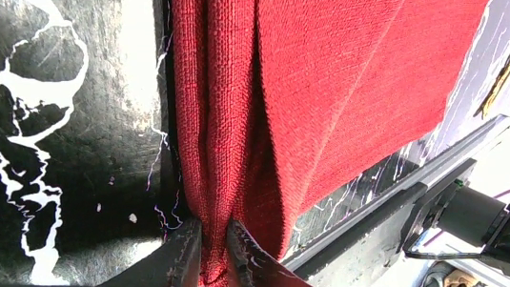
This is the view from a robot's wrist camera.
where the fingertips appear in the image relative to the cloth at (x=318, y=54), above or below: below
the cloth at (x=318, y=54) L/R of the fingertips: right
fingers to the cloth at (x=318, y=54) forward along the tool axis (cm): 5.0
